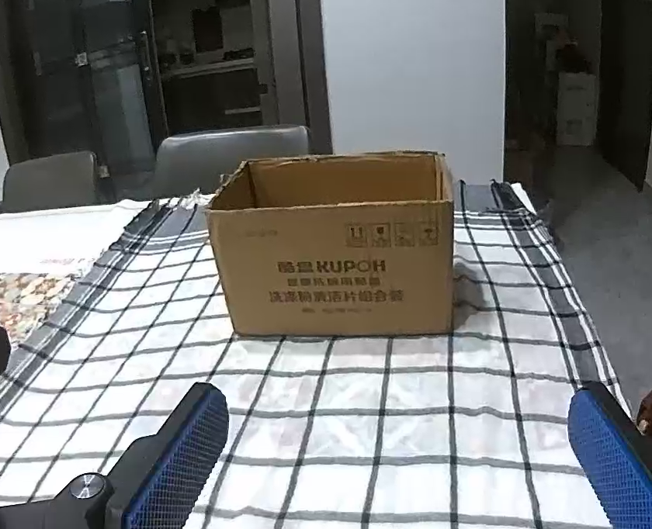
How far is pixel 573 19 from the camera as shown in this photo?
298.9 cm

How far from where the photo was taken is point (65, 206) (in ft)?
3.402

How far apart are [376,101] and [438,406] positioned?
51.94 inches

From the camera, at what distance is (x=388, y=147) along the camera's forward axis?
1602mm

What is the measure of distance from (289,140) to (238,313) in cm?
52.7

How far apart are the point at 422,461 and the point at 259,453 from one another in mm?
134

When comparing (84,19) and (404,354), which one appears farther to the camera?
(84,19)

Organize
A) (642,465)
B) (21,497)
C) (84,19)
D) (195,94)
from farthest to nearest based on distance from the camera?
(195,94), (84,19), (21,497), (642,465)

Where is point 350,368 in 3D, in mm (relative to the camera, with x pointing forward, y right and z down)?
(455, 22, 101)

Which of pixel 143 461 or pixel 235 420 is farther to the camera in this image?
pixel 235 420

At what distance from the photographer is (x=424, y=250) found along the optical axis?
0.429 m

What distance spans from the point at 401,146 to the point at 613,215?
142.4cm

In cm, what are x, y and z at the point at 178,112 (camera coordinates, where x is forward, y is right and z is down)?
(365.6, -123.9, -122.2)

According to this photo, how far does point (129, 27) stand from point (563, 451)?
1957 millimetres

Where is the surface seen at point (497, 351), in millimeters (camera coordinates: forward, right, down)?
(443, 166, 87)

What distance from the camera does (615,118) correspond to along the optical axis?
2.770m

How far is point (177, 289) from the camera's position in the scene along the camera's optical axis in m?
0.630

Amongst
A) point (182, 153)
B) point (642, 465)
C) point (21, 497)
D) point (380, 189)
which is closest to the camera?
point (642, 465)

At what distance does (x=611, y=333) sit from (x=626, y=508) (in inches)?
65.43

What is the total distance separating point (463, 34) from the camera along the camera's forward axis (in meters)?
1.360

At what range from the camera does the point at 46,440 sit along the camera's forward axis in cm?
40.0

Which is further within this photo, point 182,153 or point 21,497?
point 182,153

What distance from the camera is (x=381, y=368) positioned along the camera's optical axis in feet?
1.480
